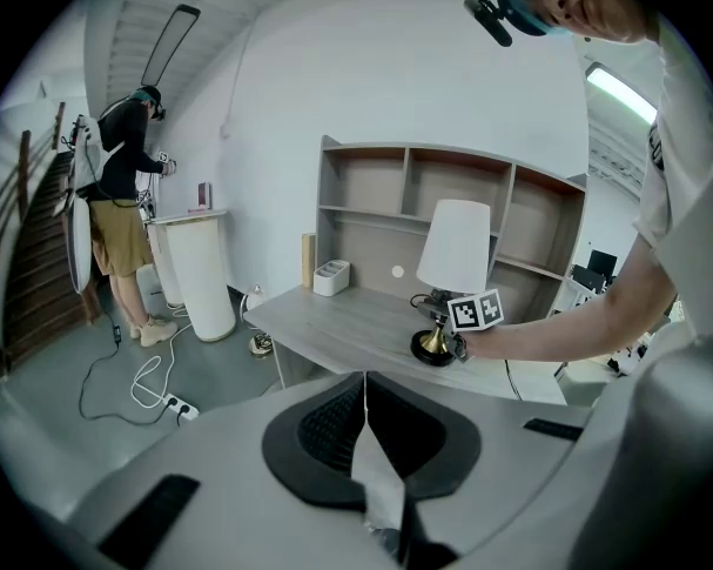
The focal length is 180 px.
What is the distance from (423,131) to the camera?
504 mm

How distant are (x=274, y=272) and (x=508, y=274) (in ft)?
3.95

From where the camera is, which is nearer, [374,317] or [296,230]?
[374,317]

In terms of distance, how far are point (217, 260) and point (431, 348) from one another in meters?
1.18

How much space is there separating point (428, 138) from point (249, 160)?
1.02 meters

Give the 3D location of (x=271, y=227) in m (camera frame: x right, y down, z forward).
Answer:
(-0.493, -0.337, 0.958)

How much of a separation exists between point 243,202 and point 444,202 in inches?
47.50

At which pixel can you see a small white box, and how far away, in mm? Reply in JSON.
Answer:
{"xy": [331, 277], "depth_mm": 681}

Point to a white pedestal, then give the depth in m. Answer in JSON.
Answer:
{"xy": [206, 280], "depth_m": 0.845}

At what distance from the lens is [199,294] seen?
835mm

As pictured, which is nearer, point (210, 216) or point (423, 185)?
point (423, 185)

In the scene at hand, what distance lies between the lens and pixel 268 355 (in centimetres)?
91.6

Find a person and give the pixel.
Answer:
(123, 214)

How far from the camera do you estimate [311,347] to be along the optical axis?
17.68 inches

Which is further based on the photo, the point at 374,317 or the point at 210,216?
the point at 210,216

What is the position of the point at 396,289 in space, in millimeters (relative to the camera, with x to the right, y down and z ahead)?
(173, 20, 755)

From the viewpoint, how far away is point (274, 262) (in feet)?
3.42

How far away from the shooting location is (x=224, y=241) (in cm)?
124.1

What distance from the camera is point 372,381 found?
9.3 centimetres

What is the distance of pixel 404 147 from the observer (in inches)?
17.75
